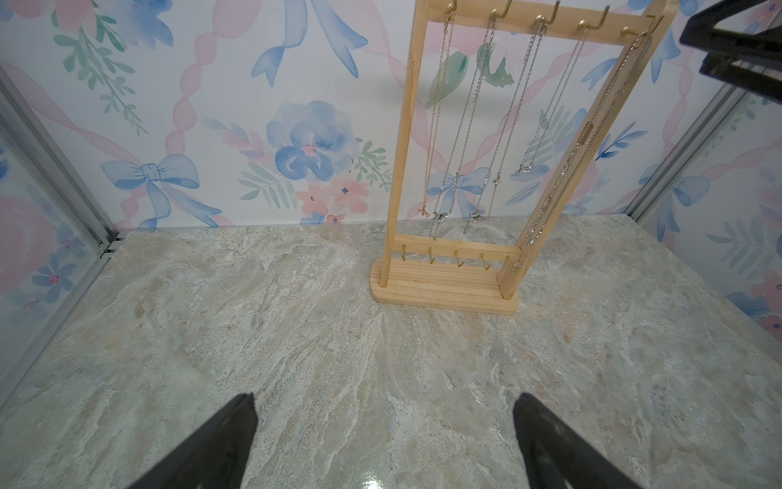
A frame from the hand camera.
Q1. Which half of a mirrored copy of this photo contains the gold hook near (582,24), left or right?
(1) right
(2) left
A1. (2) left

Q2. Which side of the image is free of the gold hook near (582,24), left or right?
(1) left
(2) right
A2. (1) left

